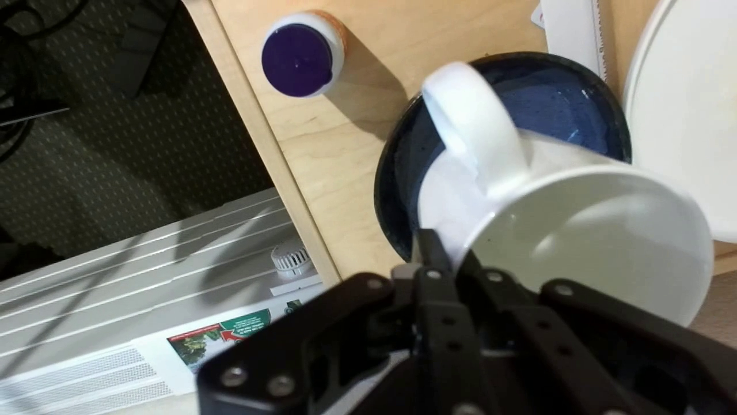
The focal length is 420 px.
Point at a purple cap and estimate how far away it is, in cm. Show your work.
Position in the image: (295, 53)
Endpoints: (262, 60), (332, 60)
Apparent size = 332 - 262 = 70 px
Physical size: about 4.0 cm
Distance = focal length * physical size / apparent size = 420 * 4.0 / 70 = 24.0 cm
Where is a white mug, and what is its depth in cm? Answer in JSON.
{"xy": [635, 234], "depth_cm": 18.1}
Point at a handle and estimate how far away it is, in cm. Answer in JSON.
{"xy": [472, 120], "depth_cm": 14.6}
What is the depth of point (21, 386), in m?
0.641
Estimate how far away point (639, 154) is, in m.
0.324
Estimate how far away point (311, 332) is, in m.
0.097
